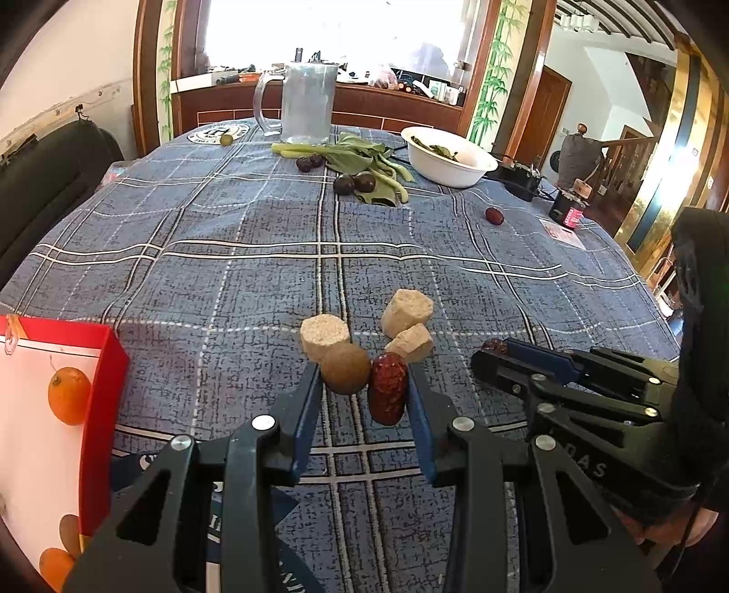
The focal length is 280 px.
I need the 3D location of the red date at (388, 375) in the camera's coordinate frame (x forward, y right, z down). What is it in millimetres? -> [107, 11, 29]
